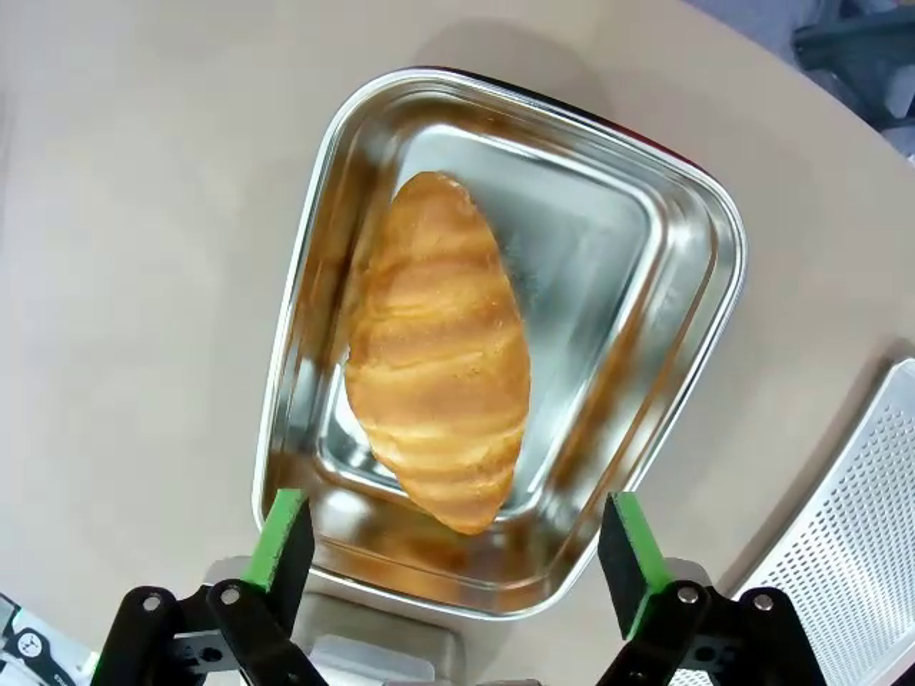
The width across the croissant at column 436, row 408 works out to sixty-three millimetres.
